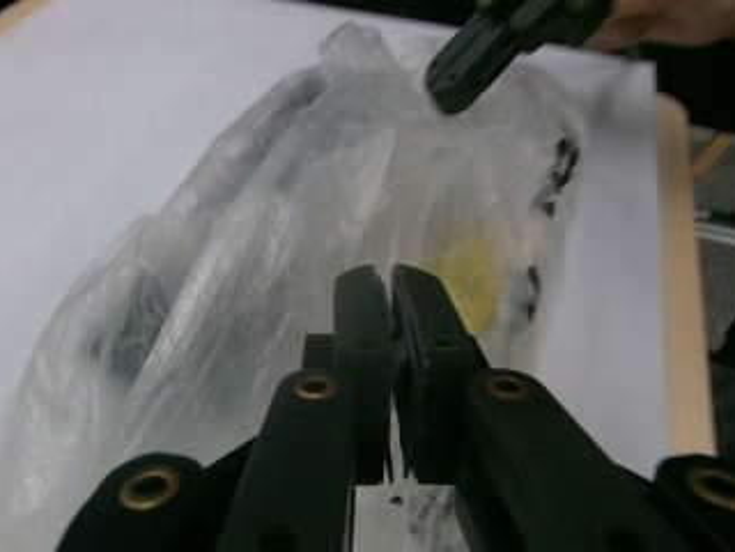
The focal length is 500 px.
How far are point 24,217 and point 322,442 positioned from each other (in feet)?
0.978

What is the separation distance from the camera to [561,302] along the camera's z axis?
269 mm

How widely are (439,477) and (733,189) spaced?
1.734 meters

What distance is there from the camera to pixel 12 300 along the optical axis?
24.5 cm

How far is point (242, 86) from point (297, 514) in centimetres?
36.8

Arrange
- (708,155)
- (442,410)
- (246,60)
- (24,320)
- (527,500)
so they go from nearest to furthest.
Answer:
(527,500), (442,410), (24,320), (246,60), (708,155)

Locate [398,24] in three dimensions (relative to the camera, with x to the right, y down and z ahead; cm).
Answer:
(2.6, -21.7, 43.2)

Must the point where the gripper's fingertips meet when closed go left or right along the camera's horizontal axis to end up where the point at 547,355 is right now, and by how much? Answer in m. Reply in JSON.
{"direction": "right", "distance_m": 0.085}

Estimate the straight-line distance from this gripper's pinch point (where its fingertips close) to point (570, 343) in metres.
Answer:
0.174

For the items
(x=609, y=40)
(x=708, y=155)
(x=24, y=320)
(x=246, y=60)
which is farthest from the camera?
(x=708, y=155)

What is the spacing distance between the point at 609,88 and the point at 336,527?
42.8 centimetres

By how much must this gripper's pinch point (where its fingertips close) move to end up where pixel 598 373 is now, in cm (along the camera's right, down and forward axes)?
(10.8, 3.9, 13.3)

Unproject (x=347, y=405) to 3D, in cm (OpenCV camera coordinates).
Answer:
(-0.3, 1.8, 6.8)

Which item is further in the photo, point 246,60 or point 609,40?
point 246,60

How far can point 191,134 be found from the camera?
331mm

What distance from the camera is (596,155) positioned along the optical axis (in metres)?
0.343

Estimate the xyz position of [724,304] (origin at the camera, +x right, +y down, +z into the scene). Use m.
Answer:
(0.827, 0.067, 1.206)

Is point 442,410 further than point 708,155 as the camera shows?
No

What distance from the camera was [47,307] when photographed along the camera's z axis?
245mm

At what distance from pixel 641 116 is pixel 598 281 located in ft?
0.558

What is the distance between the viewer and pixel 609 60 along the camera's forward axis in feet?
1.374

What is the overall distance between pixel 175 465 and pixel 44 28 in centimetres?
47.7

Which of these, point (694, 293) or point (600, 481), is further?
point (694, 293)

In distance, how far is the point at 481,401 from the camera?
6.9cm

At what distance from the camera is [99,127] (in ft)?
1.078

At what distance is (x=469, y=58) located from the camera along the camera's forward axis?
0.730ft

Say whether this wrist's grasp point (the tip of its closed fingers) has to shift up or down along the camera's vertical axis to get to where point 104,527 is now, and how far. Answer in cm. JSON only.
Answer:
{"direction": "down", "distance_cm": 1.9}
